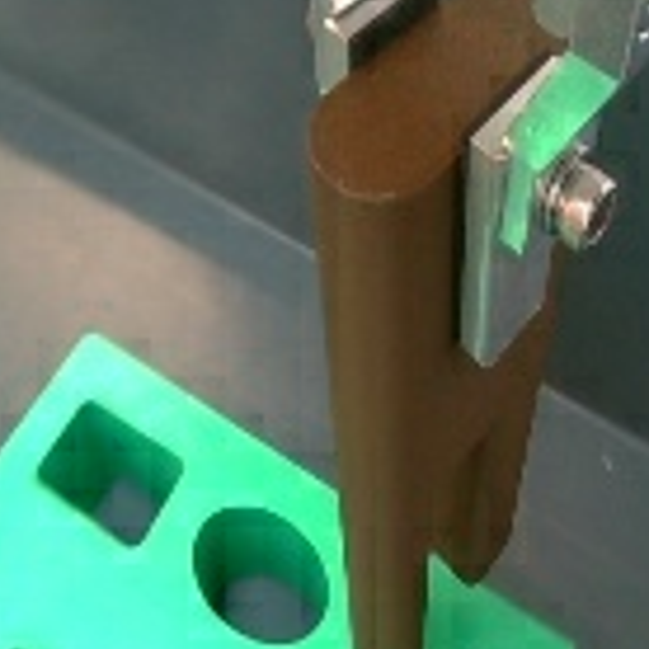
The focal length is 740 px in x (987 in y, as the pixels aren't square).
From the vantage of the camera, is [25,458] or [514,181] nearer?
[514,181]

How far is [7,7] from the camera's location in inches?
18.57

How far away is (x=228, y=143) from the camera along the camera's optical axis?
16.77 inches

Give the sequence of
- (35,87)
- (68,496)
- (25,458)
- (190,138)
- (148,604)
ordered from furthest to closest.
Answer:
(35,87) → (190,138) → (68,496) → (25,458) → (148,604)

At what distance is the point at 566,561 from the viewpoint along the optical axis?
0.331m

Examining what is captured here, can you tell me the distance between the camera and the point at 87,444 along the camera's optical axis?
330 mm

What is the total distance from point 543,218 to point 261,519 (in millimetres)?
209

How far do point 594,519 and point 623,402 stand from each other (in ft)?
0.162

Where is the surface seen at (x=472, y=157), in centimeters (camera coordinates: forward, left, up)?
(11.7, -2.4, 2.0)

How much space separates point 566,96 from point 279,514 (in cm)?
20.7

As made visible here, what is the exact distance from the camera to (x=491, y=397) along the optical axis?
0.170m

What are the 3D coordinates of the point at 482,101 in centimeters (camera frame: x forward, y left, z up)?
(12.3, -2.6, 2.8)

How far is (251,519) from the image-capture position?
11.85 inches

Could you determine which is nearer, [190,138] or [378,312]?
[378,312]

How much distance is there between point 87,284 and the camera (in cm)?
41.7

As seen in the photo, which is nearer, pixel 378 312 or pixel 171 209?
pixel 378 312

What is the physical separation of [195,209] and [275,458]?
17.5cm

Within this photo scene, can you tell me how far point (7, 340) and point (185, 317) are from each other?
9.1 centimetres

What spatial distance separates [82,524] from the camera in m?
0.293

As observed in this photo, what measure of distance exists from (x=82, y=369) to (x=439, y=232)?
0.793 ft

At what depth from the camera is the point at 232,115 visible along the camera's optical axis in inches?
16.30

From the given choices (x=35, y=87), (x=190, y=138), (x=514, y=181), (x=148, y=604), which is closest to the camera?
(x=514, y=181)

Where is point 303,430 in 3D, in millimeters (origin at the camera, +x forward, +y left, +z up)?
(369, 10, -40)
